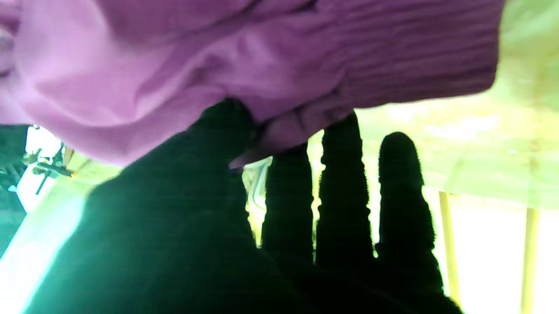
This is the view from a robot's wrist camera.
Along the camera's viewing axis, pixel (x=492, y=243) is 13 inches out.
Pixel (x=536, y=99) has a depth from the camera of 4 inches.
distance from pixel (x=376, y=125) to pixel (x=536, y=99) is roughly 4 inches
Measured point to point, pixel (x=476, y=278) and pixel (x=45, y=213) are 42 inches apart.
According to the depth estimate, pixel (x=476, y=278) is 13 inches from the camera.
